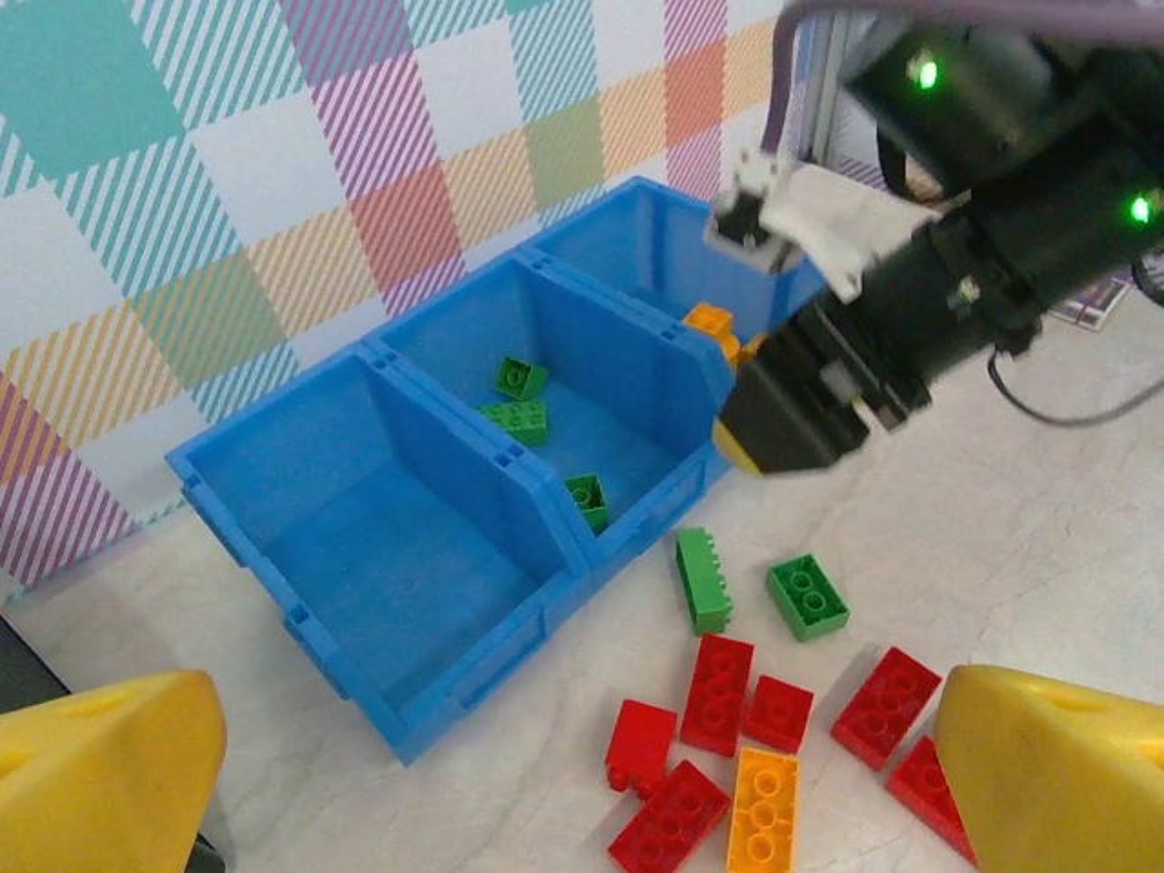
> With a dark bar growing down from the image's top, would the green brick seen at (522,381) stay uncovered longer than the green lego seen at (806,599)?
no
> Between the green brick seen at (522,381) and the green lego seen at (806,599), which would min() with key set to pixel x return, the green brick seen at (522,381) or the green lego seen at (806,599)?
the green brick
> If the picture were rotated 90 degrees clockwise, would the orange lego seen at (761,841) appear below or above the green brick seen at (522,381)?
below
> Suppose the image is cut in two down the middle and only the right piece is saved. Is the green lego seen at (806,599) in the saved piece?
yes
